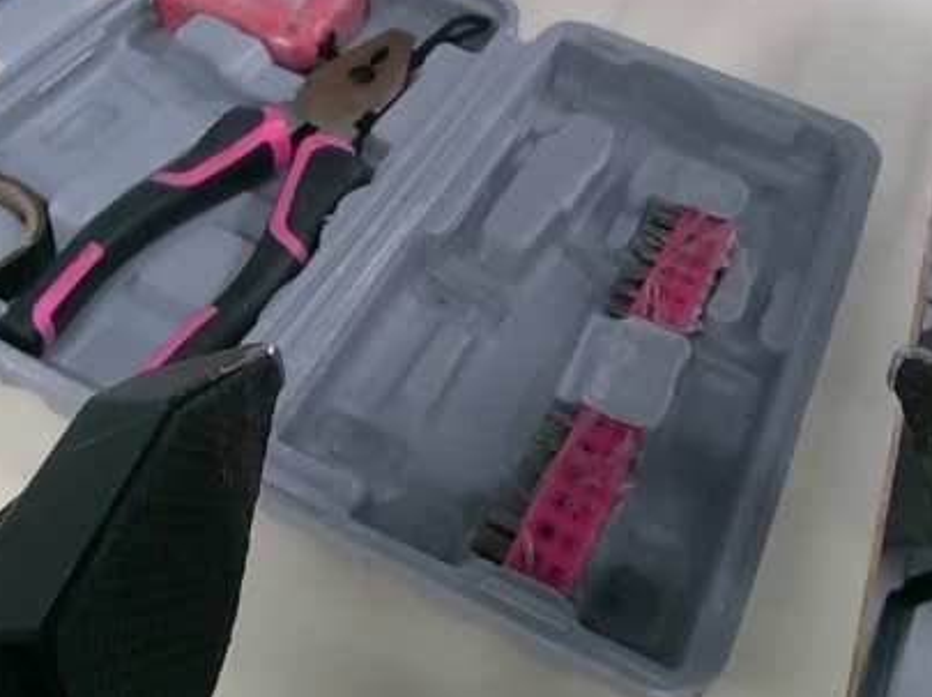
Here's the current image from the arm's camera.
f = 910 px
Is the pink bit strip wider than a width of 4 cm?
No.
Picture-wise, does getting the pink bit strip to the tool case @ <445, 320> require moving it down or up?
Up.
